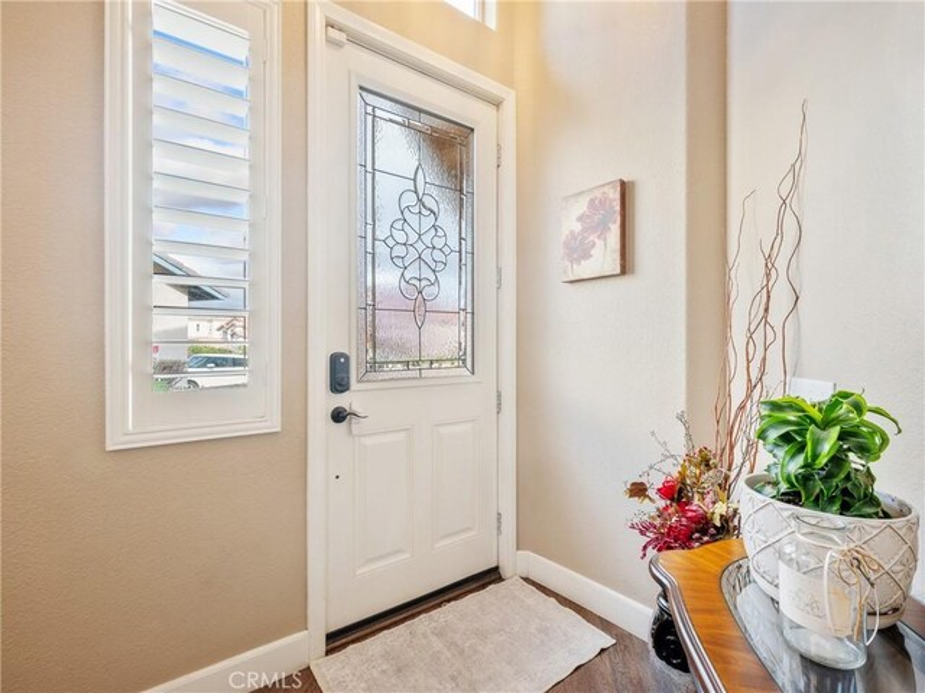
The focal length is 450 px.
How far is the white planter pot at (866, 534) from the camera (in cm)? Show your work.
Endpoints: (740, 533), (917, 564)
Physical span: about 28.1 cm
Span in the image = sqrt((917 - 740)^2 + (564 - 533)^2) = 180 px
Depth = focal length * physical span / span in the image = 450 * 28.1 / 180 = 70.2 cm
